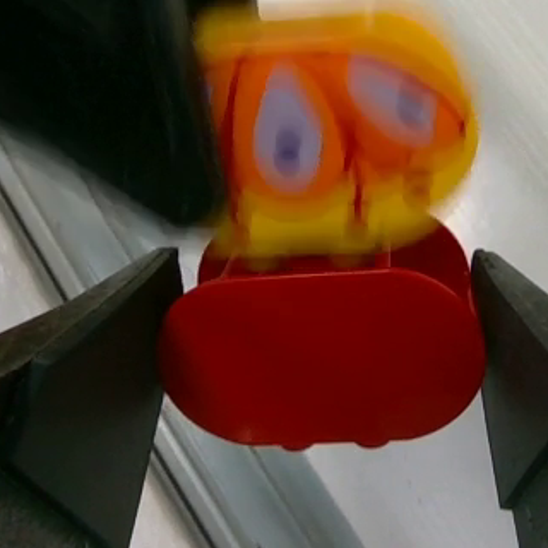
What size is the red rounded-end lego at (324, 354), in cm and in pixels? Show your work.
Physical size ≈ 6.0 cm
Opposite edges: (165, 389), (476, 322)
Size in the image = √((476 − 165)² + (389 − 322)²) = 318 px
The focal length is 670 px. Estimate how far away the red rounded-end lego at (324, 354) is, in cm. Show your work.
Distance = focal length × physical size / size in the image = 670 × 6.0 / 318 = 12.6 cm
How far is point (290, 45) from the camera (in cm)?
11.0
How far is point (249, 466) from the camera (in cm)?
32.3
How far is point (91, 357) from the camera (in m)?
0.10
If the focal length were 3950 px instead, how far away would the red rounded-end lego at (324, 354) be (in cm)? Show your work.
Distance = focal length × physical size / size in the image = 3950 × 6.0 / 318 = 74.5 cm
